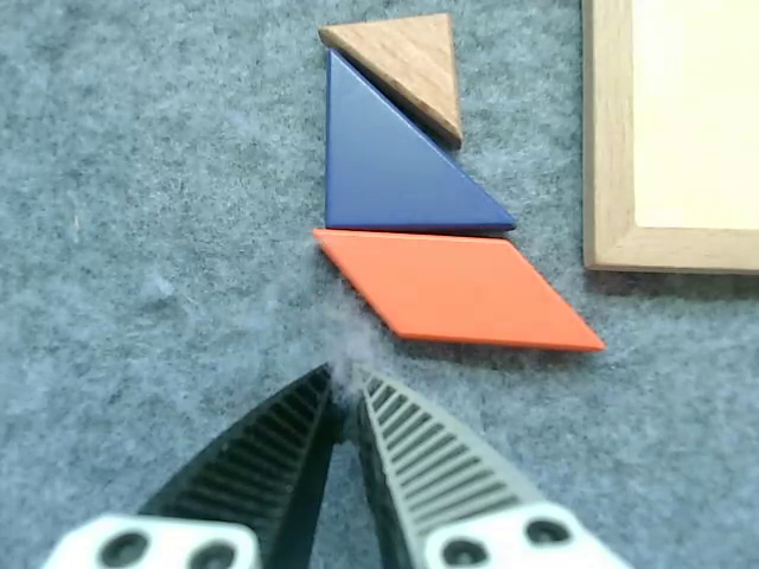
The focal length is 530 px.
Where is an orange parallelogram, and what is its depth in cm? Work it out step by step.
Position in the image: (435, 287)
Endpoints: (455, 342), (462, 237)
Size in pixels = √((462 − 455)² + (342 − 237)²) = 105 px
Physical size ≈ 2.5 cm
Depth = focal length × physical size / size in pixels = 530 × 2.5 / 105 = 12.6 cm
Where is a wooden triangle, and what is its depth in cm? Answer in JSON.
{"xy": [404, 53], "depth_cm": 13.3}
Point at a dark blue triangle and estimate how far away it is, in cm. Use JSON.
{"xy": [391, 180], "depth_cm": 13.0}
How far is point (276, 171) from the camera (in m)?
0.141
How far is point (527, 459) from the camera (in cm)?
12.9
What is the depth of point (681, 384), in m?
0.129
